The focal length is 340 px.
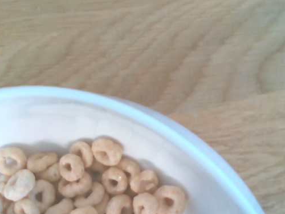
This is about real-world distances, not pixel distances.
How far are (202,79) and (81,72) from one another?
0.189ft

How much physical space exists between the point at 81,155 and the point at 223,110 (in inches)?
2.61

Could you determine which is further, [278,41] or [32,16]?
[32,16]

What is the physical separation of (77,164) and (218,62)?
76 millimetres

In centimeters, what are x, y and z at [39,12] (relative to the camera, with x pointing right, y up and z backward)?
(-5.1, 4.7, -17.1)

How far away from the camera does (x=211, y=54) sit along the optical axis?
15.4 centimetres

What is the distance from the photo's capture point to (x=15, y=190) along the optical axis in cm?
14.8

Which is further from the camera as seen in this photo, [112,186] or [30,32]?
[30,32]

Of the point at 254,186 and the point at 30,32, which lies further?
the point at 30,32

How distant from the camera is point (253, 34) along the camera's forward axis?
151mm

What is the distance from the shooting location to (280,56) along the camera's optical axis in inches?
5.85

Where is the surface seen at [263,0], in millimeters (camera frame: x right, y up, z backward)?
(52, 46, -151)

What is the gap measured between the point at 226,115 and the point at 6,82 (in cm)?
10.8

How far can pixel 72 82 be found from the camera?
167 millimetres

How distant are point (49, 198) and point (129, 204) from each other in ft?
0.12

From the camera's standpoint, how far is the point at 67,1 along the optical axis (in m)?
0.17

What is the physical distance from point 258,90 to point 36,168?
10.3 cm

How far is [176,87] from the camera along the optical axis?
0.515 ft

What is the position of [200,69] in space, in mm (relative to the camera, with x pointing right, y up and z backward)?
(26, 17, -155)

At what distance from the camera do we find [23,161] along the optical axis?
0.512ft

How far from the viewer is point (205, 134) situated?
15.4cm
